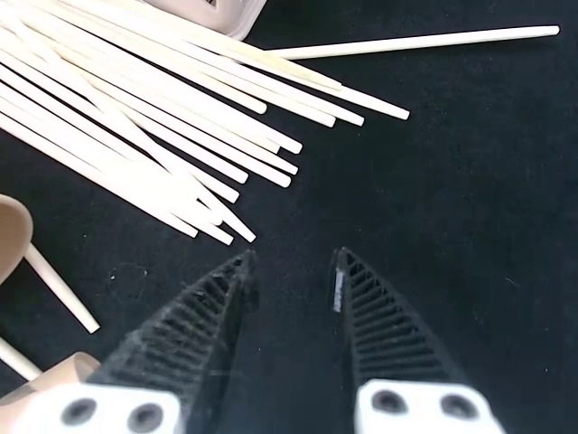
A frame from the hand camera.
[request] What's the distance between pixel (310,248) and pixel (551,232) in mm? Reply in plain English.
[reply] A straight line from pixel (310,248) to pixel (551,232) would be 129 mm long.
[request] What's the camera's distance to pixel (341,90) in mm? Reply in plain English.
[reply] Pixel (341,90) sits 203 mm from the camera.
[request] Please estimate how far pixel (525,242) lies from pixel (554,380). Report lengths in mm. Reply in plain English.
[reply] Pixel (525,242) and pixel (554,380) are 70 mm apart.
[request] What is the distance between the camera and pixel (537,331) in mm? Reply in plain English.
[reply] Relative to the camera, pixel (537,331) sits at a depth of 208 mm.
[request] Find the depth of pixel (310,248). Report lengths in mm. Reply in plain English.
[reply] From the viewpoint of this photo, pixel (310,248) is 197 mm away.
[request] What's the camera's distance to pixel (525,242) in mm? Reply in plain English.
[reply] The distance from the camera to pixel (525,242) is 213 mm.
